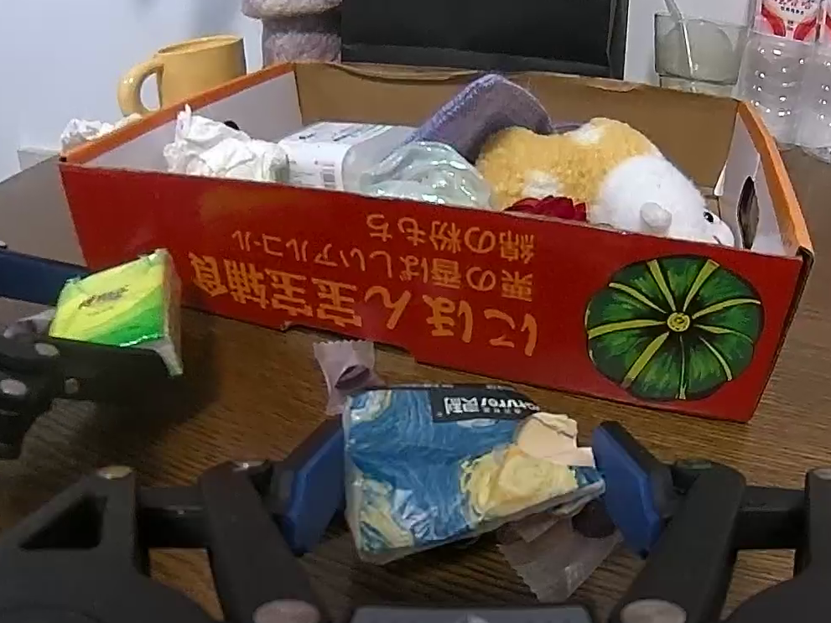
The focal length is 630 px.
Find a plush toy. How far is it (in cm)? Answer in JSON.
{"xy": [604, 163], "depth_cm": 30.8}
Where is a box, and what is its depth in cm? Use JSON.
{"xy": [594, 311], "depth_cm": 20.6}
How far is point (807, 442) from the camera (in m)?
0.206
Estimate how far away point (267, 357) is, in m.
0.248
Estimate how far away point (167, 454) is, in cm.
19.7
